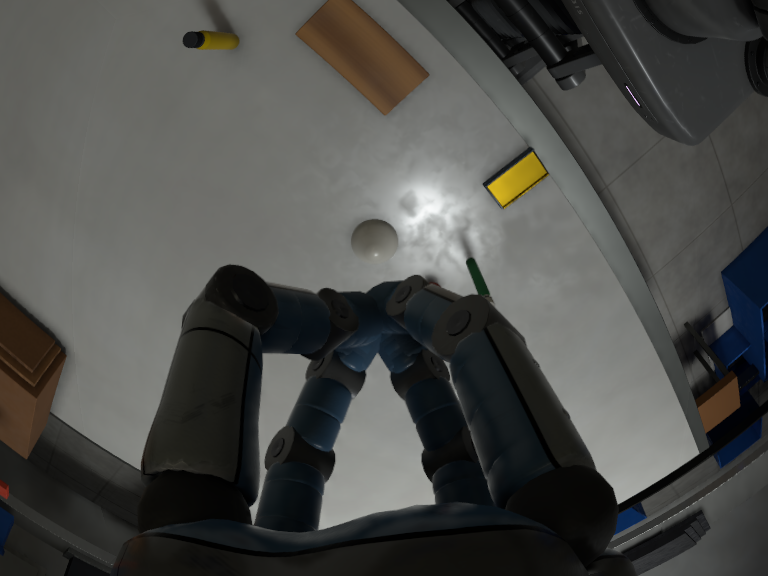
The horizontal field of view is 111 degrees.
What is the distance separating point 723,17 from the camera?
180 mm

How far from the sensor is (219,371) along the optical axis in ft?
0.181

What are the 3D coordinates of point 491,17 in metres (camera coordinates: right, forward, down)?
(0.244, 0.734, -0.614)

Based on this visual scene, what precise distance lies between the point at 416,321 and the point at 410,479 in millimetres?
993

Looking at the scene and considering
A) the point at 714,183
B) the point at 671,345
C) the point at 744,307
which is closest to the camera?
the point at 671,345

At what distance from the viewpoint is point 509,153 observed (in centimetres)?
51.3

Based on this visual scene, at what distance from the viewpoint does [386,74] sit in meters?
0.448

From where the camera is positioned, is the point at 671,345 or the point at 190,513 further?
the point at 671,345

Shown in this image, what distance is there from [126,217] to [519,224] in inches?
24.55

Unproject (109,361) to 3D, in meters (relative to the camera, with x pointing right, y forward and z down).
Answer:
(-0.601, 0.716, 0.161)

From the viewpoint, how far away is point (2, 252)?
1.833 feet

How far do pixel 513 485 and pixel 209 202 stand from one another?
58.6 centimetres

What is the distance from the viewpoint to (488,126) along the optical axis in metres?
0.493

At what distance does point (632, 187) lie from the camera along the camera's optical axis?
1.413 meters

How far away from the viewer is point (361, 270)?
24.04 inches

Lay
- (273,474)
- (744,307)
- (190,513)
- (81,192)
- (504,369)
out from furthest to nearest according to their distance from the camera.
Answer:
(744,307) > (81,192) > (273,474) > (504,369) > (190,513)

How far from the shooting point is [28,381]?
0.571m

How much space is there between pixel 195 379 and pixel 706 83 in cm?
49.6

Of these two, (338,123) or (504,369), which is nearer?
(504,369)

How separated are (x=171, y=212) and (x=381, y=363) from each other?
0.446 m

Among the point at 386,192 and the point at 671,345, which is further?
the point at 671,345

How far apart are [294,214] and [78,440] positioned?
128.64 inches

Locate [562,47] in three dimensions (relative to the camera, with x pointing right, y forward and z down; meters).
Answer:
(0.285, 0.508, -0.384)
